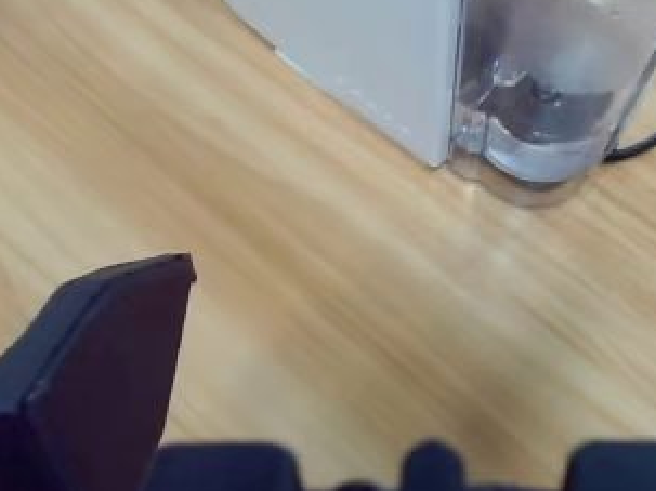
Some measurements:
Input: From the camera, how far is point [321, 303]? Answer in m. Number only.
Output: 0.320
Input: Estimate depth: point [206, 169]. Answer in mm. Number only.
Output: 363
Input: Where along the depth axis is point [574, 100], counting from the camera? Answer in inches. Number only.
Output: 10.3
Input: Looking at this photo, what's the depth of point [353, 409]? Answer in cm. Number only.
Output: 29.3
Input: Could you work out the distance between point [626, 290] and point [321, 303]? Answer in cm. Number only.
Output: 15.3
